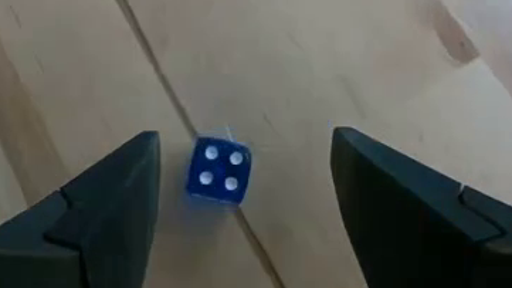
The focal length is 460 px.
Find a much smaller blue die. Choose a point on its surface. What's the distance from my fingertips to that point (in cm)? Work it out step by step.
Where the fingertips would meet: at (256, 156), depth ~ 10.9 cm
Much smaller blue die: at (221, 156), depth ~ 10.8 cm
Forward = object depth - fingertip depth = 10.8 - 10.9 = -0.1 cm
Right of the fingertips ~ -0.8 cm
Down from the fingertips ~ 0.0 cm
Distance = sqrt(forward**2 + right**2 + down**2) = sqrt((-0.1)**2 + (-0.8)**2 + 0.0**2) = 0.8 cm
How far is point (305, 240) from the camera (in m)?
0.12
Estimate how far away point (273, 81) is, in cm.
12.8
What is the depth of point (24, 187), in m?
0.12
